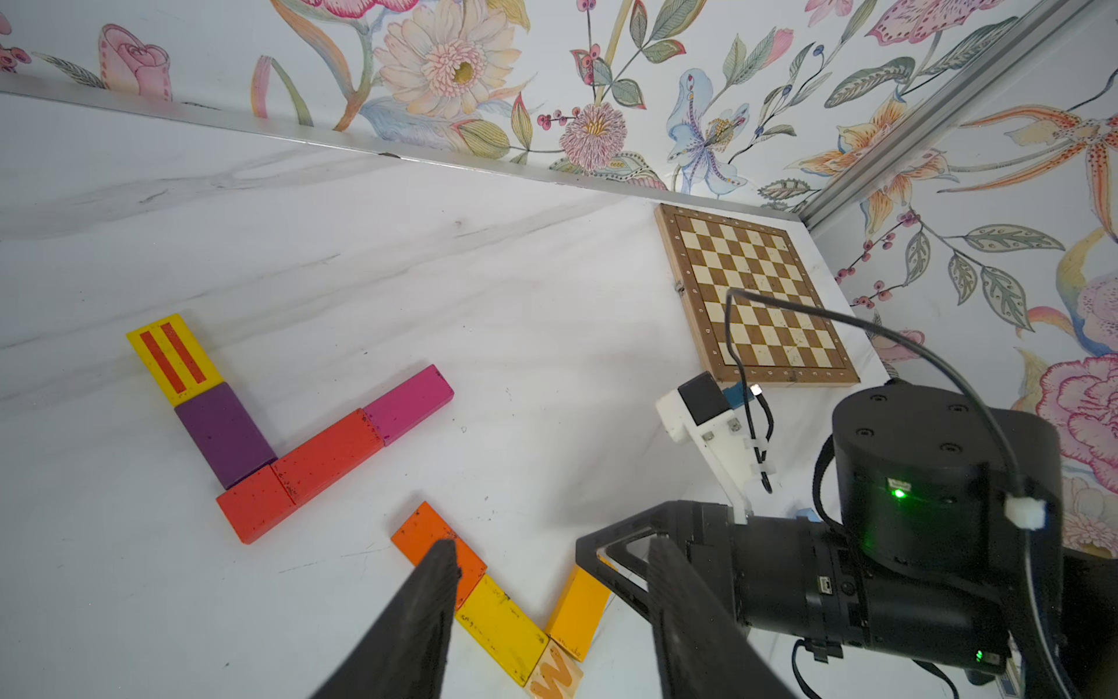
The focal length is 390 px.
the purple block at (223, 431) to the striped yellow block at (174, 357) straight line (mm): 58
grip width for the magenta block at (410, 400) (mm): 30
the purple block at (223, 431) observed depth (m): 0.243
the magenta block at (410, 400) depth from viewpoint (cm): 29.1
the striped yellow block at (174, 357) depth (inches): 9.9
